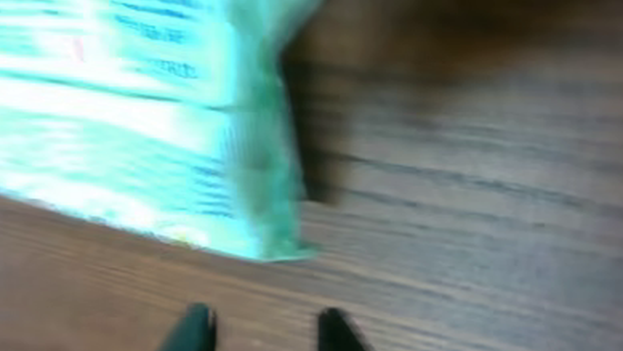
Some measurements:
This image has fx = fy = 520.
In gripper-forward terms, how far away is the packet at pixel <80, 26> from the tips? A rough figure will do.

Roughly 3 cm ahead of the tips.

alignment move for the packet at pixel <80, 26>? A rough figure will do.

4 cm left and 5 cm up, roughly.

